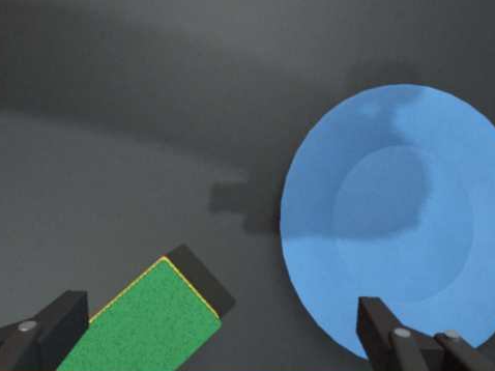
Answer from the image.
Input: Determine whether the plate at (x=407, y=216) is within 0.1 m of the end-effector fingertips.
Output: no
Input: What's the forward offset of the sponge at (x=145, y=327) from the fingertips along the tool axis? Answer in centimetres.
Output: 12.5 cm in the pointing direction.
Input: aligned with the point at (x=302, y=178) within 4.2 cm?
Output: no
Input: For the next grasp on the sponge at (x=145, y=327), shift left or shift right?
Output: Hmm, left.
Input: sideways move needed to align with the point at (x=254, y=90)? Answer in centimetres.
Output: For the point at (x=254, y=90): 1.2 cm right.
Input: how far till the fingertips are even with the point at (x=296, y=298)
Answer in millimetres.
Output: I'd say 187 mm.
